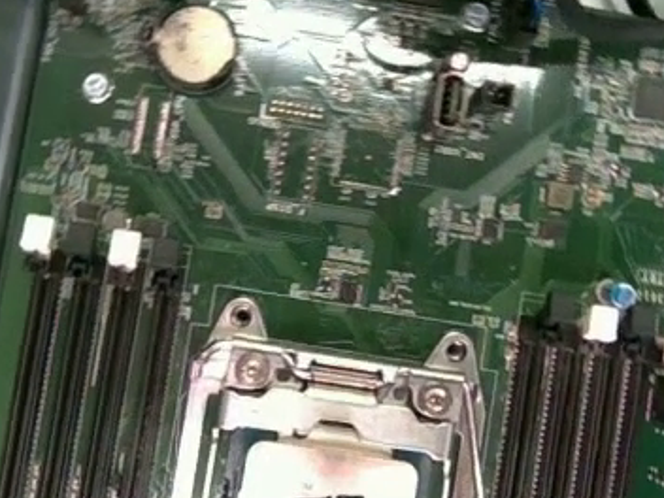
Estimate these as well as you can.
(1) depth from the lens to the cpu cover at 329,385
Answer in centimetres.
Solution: 18.7 centimetres
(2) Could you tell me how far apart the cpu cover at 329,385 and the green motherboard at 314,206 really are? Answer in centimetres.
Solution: 4.6 centimetres
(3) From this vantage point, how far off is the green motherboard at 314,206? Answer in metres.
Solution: 0.194 metres
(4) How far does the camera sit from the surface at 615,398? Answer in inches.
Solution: 7.7 inches
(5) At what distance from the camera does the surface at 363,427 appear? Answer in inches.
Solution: 7.3 inches
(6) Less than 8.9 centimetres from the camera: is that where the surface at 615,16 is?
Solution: no
